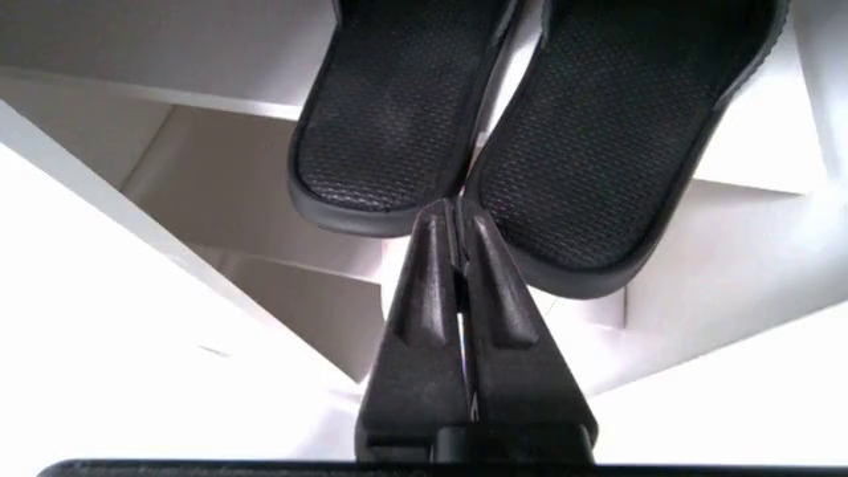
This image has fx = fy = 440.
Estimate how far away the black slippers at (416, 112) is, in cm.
22.0
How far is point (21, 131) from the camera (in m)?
0.15
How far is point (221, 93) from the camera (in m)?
0.23
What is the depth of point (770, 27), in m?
0.19
